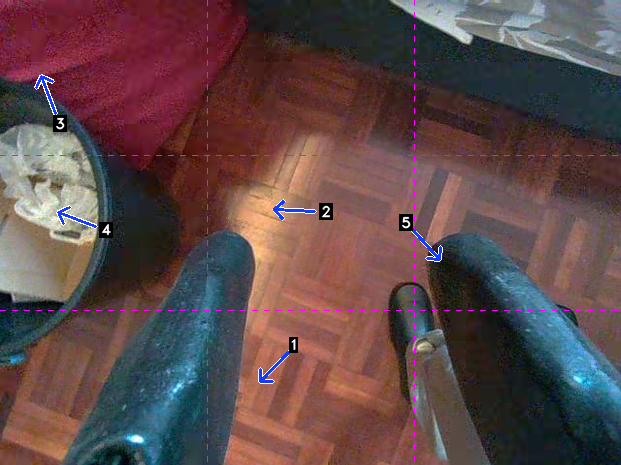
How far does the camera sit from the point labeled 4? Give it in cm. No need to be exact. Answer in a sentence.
The point labeled 4 lies at roughly 52 centimeters from the camera.
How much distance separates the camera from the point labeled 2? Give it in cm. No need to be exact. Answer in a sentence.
The camera depth at the point labeled 2 is 68 centimeters.
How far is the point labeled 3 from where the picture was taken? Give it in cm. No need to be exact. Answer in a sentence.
Seen from the camera, the point labeled 3 lies at a depth of 43 centimeters.
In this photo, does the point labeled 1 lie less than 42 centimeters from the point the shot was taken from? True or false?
false
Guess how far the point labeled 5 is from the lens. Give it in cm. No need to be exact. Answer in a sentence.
The point labeled 5 has a depth from the camera of 10 centimeters.
